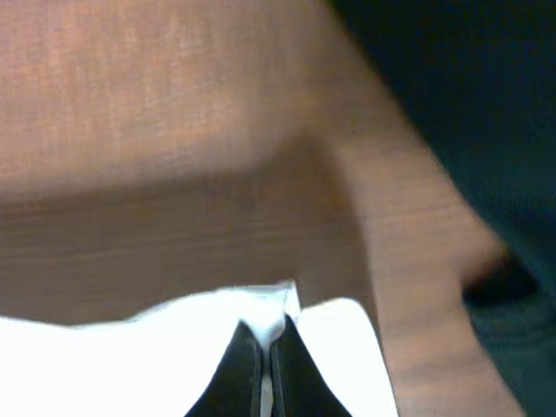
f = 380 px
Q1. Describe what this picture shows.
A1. A blurry close-up of a dark gripper pinching the edge of a white cloth on a brown wood-like surface, with dark teal material on the right.

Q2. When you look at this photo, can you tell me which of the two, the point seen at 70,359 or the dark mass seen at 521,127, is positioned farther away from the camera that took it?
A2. the point seen at 70,359

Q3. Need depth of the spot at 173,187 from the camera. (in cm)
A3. 16.4 centimetres

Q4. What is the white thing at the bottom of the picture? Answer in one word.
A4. cloth

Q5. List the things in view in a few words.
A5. gripper tips, white cloth, dark teal material, brown surface

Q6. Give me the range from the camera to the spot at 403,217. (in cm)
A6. 15.9 centimetres

